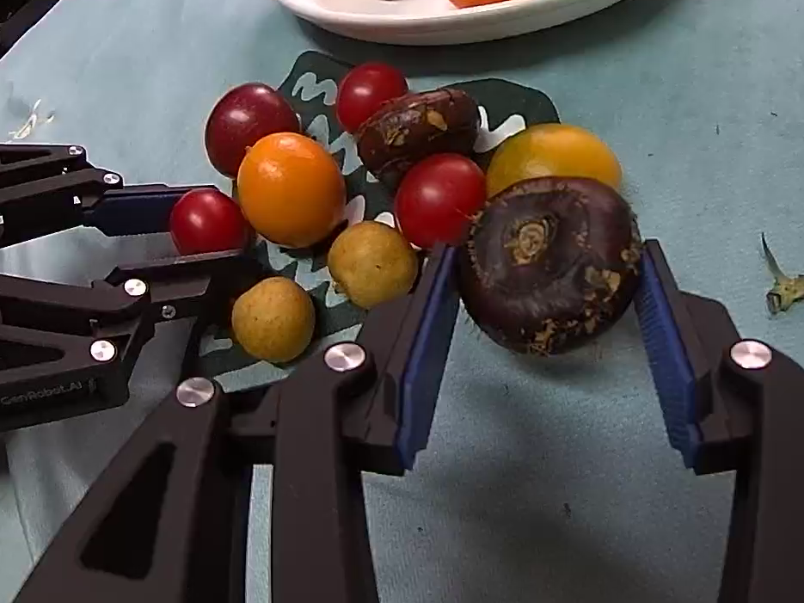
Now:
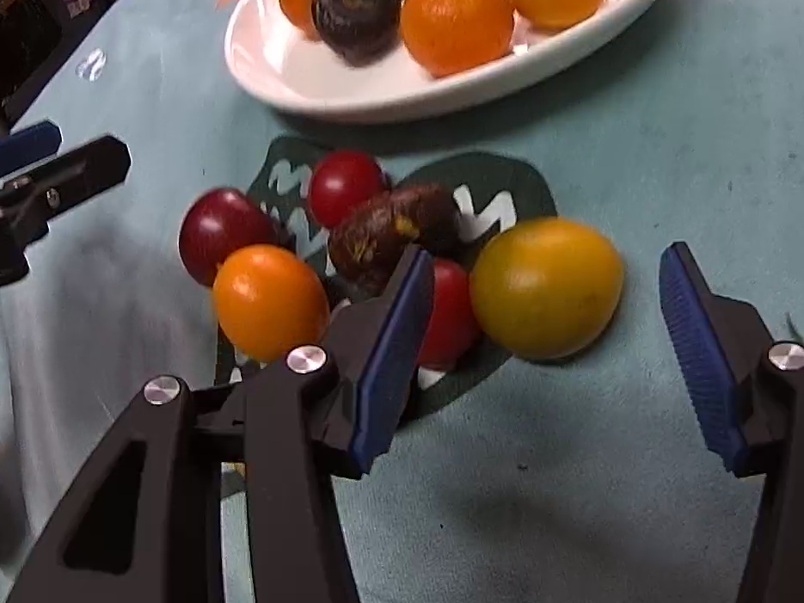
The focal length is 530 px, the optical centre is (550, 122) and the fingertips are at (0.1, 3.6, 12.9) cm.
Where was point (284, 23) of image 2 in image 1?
out of view
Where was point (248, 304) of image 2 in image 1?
[272, 182]
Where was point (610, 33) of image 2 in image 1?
out of view
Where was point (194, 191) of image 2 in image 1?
[222, 89]
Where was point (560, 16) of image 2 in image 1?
out of view
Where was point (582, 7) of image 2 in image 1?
out of view
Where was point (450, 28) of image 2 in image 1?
out of view
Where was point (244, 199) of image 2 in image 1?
[275, 94]
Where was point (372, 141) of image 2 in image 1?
[399, 60]
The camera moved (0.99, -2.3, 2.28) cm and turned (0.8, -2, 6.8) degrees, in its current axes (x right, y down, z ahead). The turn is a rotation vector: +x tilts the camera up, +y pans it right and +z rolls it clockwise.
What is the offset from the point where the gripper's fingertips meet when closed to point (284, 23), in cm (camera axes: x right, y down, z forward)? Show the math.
Same point in image 1: out of view, so can't triangulate
Depth ≈ 27.8 cm
Right of the camera ≈ -15.6 cm
Down from the camera ≈ -5.8 cm
From the fingertips = (right, down, depth) - fingertips = (-15.6, -5.8, 27.8) - (0.1, 3.6, 12.9) = (-15.7, -9.4, 14.9) cm
Is that point where the fingertips would close? no
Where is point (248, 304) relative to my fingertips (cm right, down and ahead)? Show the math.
Same point in image 1: (272, 182)
Lens distortion: too large to triangulate
Depth ≈ 13.1 cm
Right of the camera ≈ -8.9 cm
Down from the camera ≈ 5.3 cm
From the fingertips = (right, down, depth) - fingertips = (-8.9, 5.3, 13.1) - (0.1, 3.6, 12.9) = (-9.0, 1.7, 0.2) cm
Is that point where the fingertips would close? no
